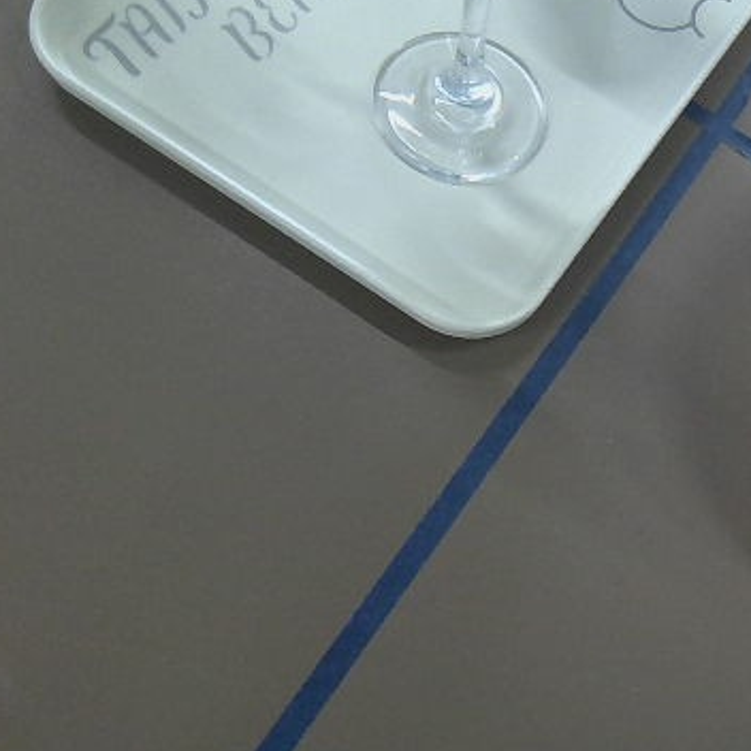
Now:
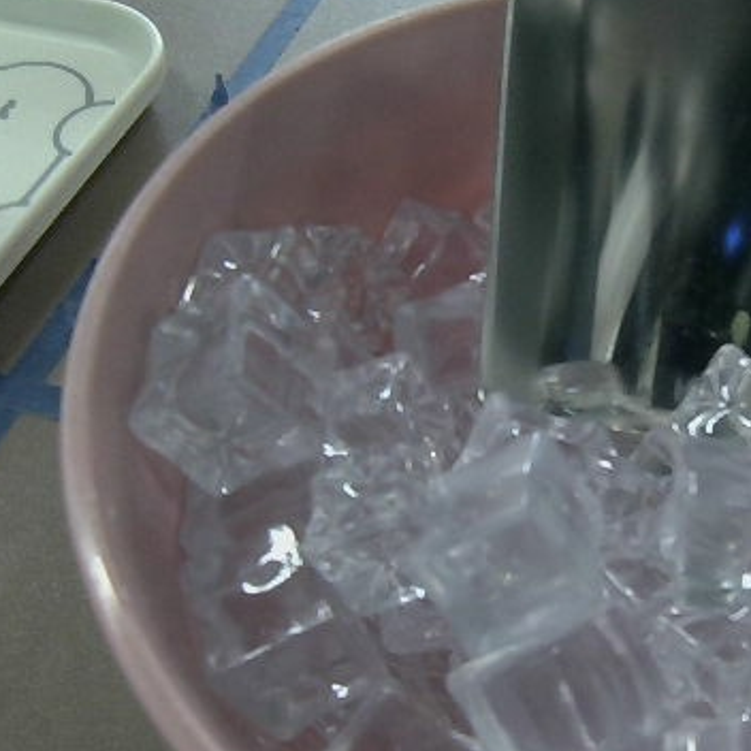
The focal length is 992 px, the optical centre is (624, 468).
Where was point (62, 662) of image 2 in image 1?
[740, 289]
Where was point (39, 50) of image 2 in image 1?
out of view
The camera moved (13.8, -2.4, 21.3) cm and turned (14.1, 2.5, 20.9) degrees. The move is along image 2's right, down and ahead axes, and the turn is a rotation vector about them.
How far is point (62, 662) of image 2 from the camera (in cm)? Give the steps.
Same point in image 1: (740, 289)
Lens distortion: small
Corrected for the turn = (740, 289) rotated by (-14.1, -2.5, -20.9) degrees = (669, 509)
Parallax in x = 669 - 62 = 607 px
Pixels from centre = 669 - 624 = 45 px
Depth = (focal length × move right - pixels from centre × move ahead) / parallax = (992 × 13.8 - 45 × 21.3) / 607 = (13689.6 - 958.5) / 607 = 12731.1 / 607 = 21.0 cm
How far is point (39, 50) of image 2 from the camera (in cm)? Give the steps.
Same point in image 1: out of view, so can't triangulate
Depth by eye ≈ 32.7 cm
